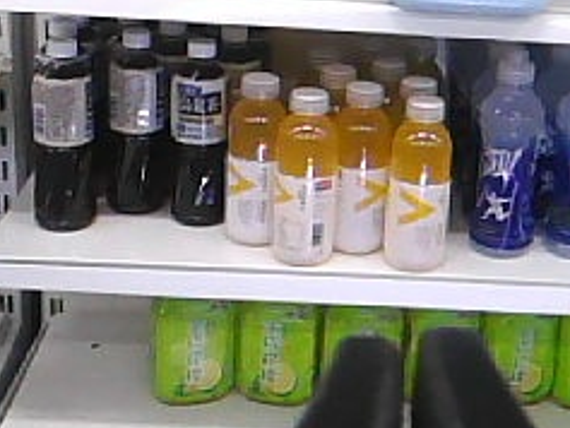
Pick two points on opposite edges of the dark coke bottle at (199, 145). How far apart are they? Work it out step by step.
Actual size ≈ 20.8 cm
Endpoints: (199, 39), (199, 224)
Size in pixels = 224 − 39 = 185 px
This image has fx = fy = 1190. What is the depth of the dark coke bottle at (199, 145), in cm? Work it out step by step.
Distance = focal length × actual size ÷ size in pixels = 1190 × 20.8 ÷ 185 = 133.8 cm
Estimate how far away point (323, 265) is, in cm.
126.4
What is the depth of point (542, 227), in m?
1.36
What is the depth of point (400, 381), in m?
0.10
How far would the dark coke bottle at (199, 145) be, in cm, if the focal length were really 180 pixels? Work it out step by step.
Distance = focal length × actual size ÷ size in pixels = 180 × 20.8 ÷ 185 = 20.2 cm
